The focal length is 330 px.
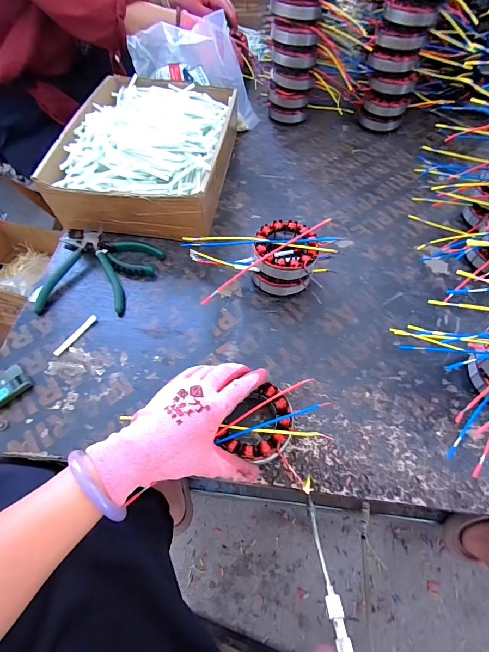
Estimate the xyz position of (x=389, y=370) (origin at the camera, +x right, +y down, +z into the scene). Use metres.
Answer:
(0.177, 0.054, 0.406)

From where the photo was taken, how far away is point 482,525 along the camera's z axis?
0.607 m

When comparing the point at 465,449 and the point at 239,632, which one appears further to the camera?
the point at 239,632

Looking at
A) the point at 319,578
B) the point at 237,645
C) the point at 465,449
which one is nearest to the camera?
the point at 465,449

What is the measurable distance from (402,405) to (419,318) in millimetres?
130

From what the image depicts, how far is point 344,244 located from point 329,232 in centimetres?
3.2

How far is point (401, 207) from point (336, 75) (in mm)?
299

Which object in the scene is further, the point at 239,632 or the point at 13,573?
the point at 239,632

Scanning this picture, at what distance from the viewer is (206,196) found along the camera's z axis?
0.458m

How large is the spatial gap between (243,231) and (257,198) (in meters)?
0.090

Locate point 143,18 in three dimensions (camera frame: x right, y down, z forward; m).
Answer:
(-0.198, -0.603, 0.648)

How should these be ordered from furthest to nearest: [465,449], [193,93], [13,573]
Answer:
[193,93] → [465,449] → [13,573]

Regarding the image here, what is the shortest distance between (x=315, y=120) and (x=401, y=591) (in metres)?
1.037

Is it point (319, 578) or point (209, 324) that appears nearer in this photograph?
point (209, 324)

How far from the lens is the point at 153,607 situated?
1.125ft

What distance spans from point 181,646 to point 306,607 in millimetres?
501

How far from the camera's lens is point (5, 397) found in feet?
1.235

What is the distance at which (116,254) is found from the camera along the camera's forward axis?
499mm

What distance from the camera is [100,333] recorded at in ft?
1.418

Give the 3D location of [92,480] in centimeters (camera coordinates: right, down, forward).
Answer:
(-11.9, 12.1, 25.9)

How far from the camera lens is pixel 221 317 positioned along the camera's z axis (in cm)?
44.7

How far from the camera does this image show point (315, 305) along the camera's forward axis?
455 millimetres

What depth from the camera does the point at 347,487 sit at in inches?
13.29
